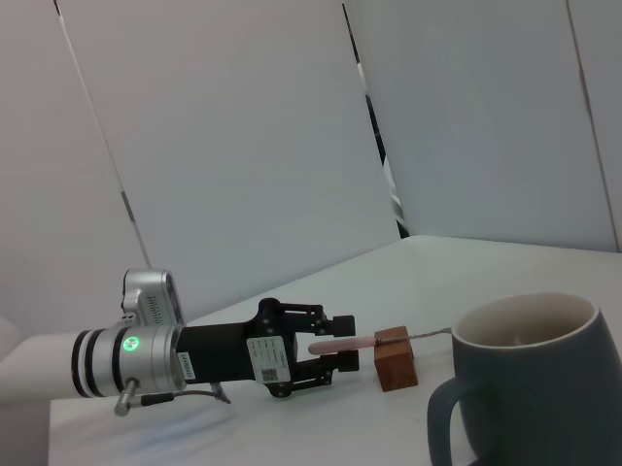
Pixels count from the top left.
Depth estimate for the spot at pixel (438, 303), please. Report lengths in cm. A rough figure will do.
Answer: I'd say 66 cm.
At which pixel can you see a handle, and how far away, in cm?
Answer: (339, 344), 52 cm
